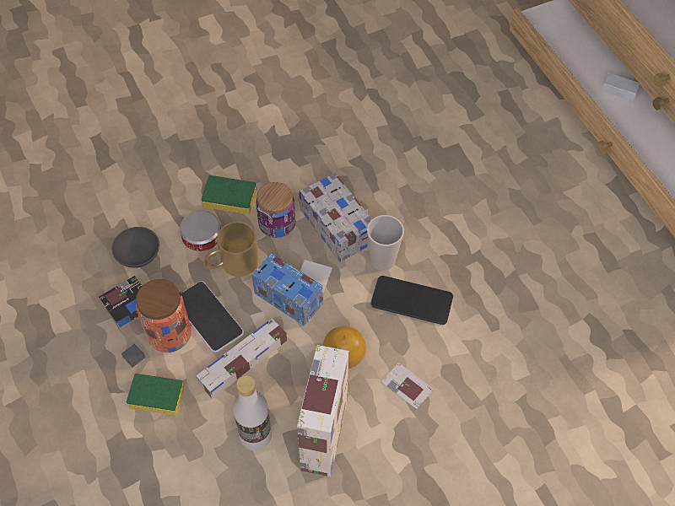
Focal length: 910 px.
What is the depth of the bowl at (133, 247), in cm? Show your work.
Real size ≈ 9.6 cm
Edge pixels: (111, 247), (159, 247)
Size in pixels = 159 - 111 = 48 px
Distance from the camera = focal length · real size / size in pixels = 910 · 9.6 / 48 = 182.0 cm
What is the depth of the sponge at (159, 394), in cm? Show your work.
Real size ≈ 9.8 cm
Edge pixels: (130, 390), (180, 398)
Size in pixels = √((180 - 130)² + (398 - 390)²) = 51 px
Distance from the camera = focal length · real size / size in pixels = 910 · 9.8 / 51 = 174.9 cm
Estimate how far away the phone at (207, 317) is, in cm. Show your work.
Real size ≈ 7.2 cm
Edge pixels: (194, 328), (223, 305)
Size in pixels = √((223 - 194)² + (328 - 305)²) = 37 px
Distance from the camera = focal length · real size / size in pixels = 910 · 7.2 / 37 = 177.1 cm
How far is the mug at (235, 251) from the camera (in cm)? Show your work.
Real size ≈ 10.7 cm
Edge pixels: (226, 272), (249, 225)
Size in pixels = √((249 - 226)² + (272 - 225)²) = 52 px
Distance from the camera = focal length · real size / size in pixels = 910 · 10.7 / 52 = 187.2 cm
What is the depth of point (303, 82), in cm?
215.7
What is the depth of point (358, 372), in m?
1.76
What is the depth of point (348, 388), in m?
1.74
